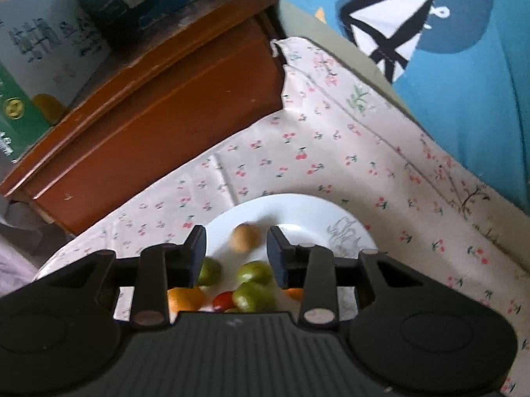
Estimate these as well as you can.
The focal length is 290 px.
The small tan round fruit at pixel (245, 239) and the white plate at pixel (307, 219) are 2 inches apart.
